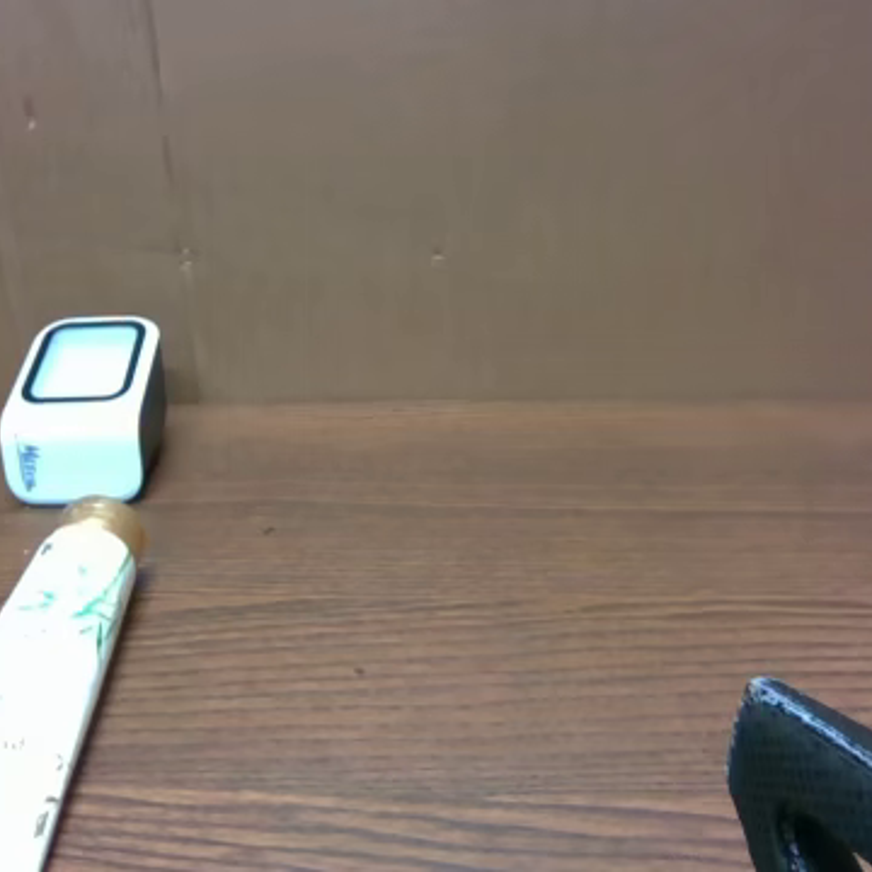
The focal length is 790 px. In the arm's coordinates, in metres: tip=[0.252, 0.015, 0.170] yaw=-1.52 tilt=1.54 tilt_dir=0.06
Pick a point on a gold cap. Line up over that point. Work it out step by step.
Gold cap: at (93, 509)
Spot straight below the gripper: below the picture
Error right in the picture ≈ -0.146 m
Error up in the picture ≈ 0.292 m
Picture right, in the arm's axes = (cos(yaw), sin(yaw)) = (cos(-1.52), sin(-1.52)) = (0.051, -0.999)
Picture up, in the arm's axes = (-sin(yaw), cos(yaw)) = (0.999, 0.051)
Move = error right · picture right + error up · picture up = -0.146 · (0.051, -0.999) + 0.292 · (0.999, 0.051) = (0.284, 0.161) m
New position = tip + move = (0.252, 0.015) + (0.284, 0.161) = (0.536, 0.176) m
Distance to move = √(0.284² + 0.161²) = 0.326 m
Lined up before the move (within 0.02 m)? 0.326 ≥ 0.02, so no
